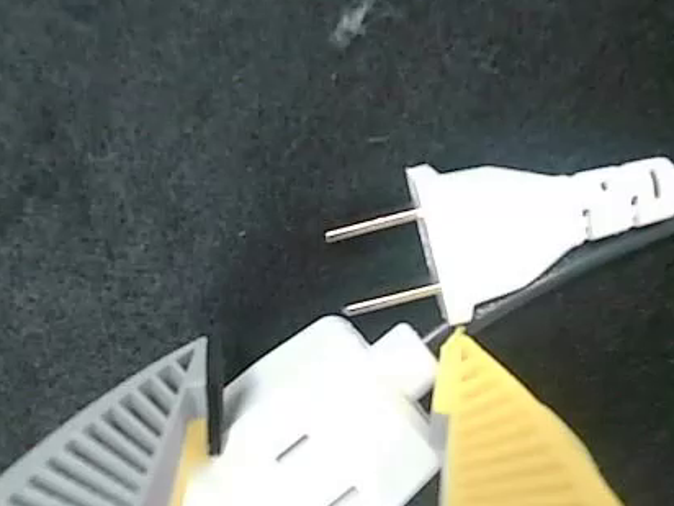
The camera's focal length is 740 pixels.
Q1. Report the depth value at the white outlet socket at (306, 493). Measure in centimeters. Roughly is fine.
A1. It's about 12 cm away.

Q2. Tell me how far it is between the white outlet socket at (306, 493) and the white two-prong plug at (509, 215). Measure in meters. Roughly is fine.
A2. Estimated: 0.05 m.

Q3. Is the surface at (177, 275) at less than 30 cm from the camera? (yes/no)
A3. yes

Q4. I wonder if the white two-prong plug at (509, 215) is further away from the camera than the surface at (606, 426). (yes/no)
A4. no

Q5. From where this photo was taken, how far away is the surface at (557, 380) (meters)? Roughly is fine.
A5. The camera is 0.14 m from the surface at (557, 380).

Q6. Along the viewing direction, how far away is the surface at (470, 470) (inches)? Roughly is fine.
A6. 4 in from the camera.

